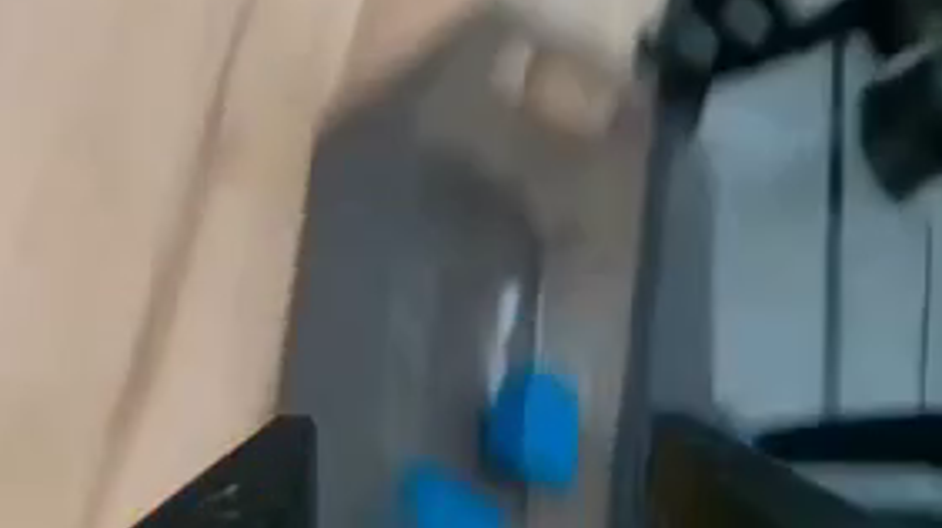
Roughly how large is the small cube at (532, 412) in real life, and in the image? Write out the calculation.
Real size ≈ 4.4 cm
Edges: (532, 369), (532, 486)
Size in pixels = 486 - 369 = 117 px
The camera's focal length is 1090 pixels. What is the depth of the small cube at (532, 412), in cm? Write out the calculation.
Distance from the camera = focal length × real size / size in pixels = 1090 × 4.4 / 117 = 41.0 cm
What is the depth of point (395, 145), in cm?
42.1
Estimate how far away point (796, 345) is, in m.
2.36
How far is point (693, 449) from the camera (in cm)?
9.5
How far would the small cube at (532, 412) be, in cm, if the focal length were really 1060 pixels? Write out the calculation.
Distance from the camera = focal length × real size / size in pixels = 1060 × 4.4 / 117 = 39.9 cm
